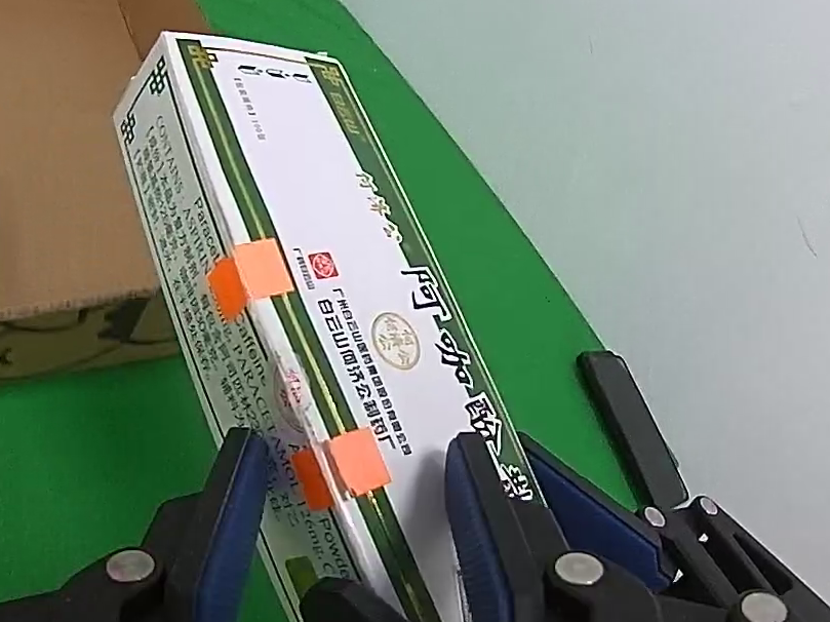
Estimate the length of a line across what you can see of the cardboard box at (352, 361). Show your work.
Actual size: about 6.4 cm
Endpoints: (209, 425), (461, 314)
Size in the image = sqrt((461 - 209)^2 + (425 - 314)^2) = 275 px
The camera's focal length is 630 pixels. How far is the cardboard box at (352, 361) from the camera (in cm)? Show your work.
Distance from the camera = focal length * actual size / size in the image = 630 * 6.4 / 275 = 14.7 cm
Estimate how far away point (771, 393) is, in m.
0.533
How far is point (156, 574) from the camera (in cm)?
7.6
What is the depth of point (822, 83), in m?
0.466
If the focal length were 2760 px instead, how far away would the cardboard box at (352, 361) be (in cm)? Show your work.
Distance from the camera = focal length * actual size / size in the image = 2760 * 6.4 / 275 = 64.2 cm
